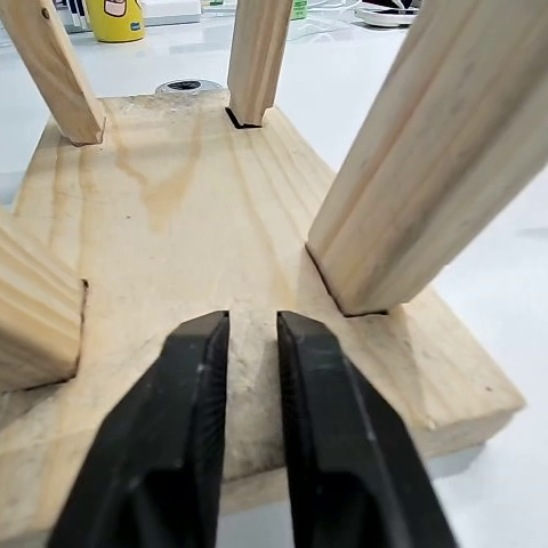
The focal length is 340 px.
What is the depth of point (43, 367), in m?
0.09
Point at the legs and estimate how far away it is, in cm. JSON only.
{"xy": [446, 147], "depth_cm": 7.2}
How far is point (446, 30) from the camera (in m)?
0.07
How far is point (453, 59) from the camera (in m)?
0.07
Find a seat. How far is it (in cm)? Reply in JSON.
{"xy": [160, 193], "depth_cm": 15.7}
